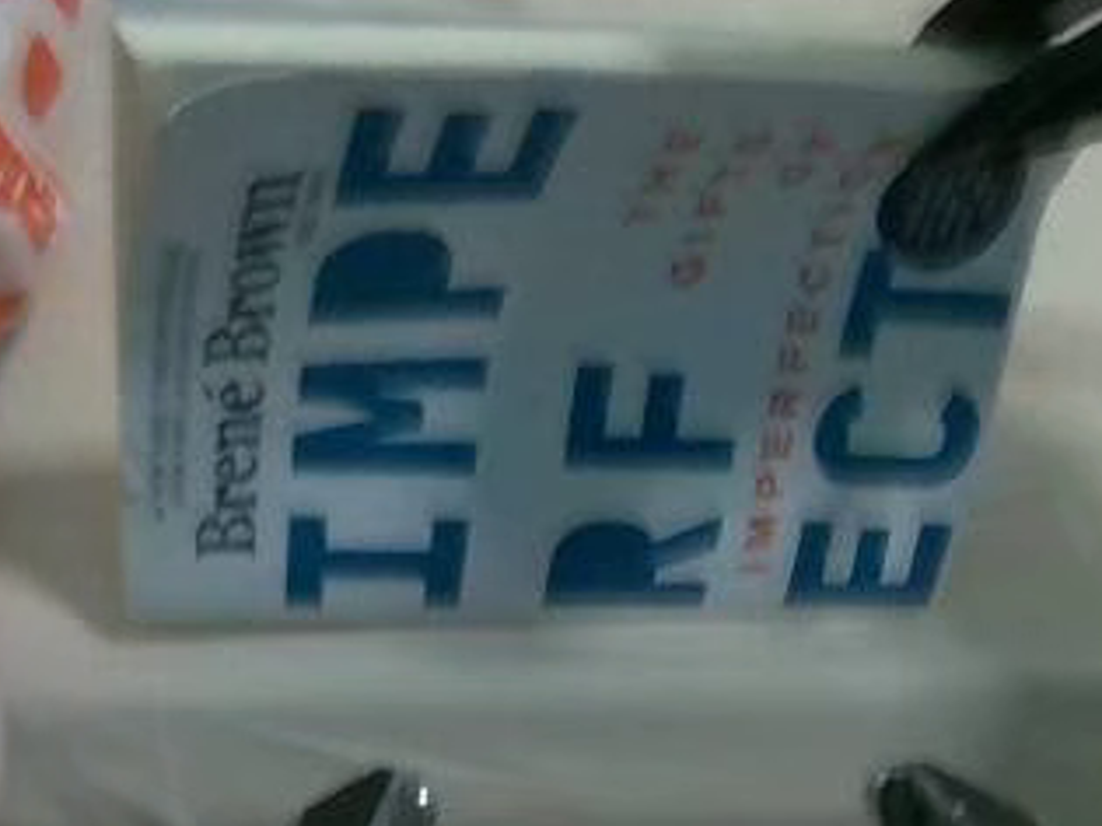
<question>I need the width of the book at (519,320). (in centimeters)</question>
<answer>18.4</answer>
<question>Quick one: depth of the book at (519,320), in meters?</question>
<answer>0.282</answer>
